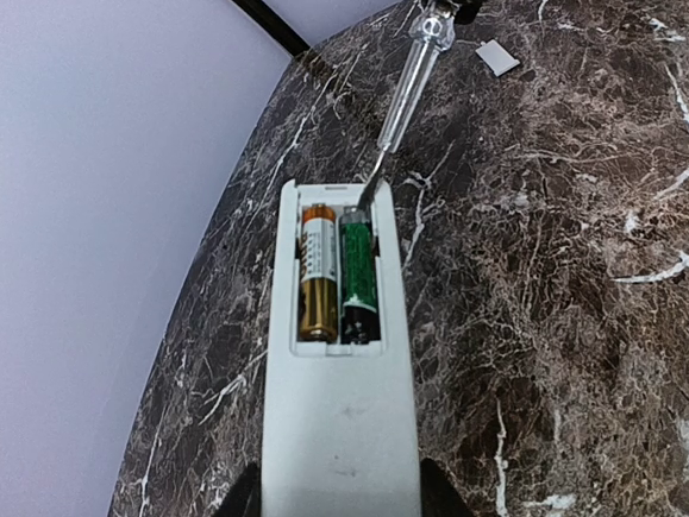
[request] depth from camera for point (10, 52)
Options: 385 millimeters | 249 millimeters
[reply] 385 millimeters
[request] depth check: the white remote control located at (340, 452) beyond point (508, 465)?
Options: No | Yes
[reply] No
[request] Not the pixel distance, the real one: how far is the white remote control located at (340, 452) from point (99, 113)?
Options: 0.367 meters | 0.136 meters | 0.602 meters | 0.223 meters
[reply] 0.602 meters
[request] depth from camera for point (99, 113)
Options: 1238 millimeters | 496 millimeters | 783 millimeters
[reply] 496 millimeters
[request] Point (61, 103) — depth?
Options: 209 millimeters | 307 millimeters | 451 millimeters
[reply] 451 millimeters
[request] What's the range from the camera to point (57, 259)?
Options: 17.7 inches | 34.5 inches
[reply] 17.7 inches
